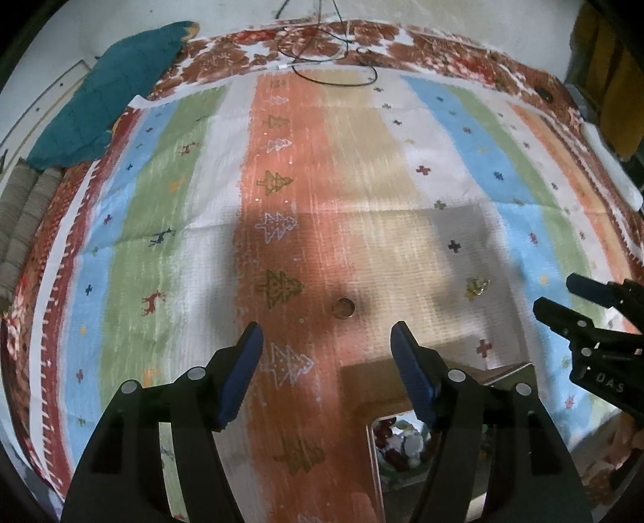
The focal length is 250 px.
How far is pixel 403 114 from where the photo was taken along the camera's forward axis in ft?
1.151

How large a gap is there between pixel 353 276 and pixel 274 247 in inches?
3.22

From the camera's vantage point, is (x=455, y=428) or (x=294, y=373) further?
(x=294, y=373)

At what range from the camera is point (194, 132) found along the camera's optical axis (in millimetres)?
327

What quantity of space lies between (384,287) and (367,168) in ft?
0.509

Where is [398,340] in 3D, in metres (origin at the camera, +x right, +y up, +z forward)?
(0.032, -0.033, 0.103)

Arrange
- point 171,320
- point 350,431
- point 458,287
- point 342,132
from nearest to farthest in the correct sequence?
point 350,431, point 171,320, point 458,287, point 342,132

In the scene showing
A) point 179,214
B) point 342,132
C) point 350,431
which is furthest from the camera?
point 342,132

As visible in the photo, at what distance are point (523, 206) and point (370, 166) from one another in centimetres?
24.4

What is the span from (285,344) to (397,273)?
0.125 metres

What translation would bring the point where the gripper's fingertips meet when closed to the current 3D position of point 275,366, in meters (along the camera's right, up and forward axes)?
(-0.041, -0.048, 0.058)

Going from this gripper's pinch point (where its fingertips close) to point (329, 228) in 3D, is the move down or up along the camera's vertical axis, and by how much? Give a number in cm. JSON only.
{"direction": "up", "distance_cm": 7.3}

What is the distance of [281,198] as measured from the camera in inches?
10.43

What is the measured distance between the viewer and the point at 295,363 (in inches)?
7.50

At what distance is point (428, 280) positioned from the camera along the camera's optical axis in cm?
23.1

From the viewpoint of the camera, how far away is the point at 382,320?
0.214 m

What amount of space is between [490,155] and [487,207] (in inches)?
5.41

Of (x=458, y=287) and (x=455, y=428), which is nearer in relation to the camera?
(x=455, y=428)

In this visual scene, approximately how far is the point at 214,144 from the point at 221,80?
28.1 cm

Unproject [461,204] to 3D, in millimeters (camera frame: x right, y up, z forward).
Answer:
(169, 76, 270)

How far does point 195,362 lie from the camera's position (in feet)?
0.613

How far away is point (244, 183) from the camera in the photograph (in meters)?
0.274

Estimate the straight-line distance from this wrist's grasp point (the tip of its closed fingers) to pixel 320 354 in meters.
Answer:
0.077

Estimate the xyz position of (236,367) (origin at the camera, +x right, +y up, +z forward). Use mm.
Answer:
(-34, -38, 83)

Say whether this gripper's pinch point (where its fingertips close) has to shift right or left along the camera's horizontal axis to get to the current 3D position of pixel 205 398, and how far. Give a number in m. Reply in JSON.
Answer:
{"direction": "left", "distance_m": 0.040}

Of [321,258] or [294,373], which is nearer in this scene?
[294,373]

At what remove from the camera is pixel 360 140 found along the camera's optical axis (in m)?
0.314
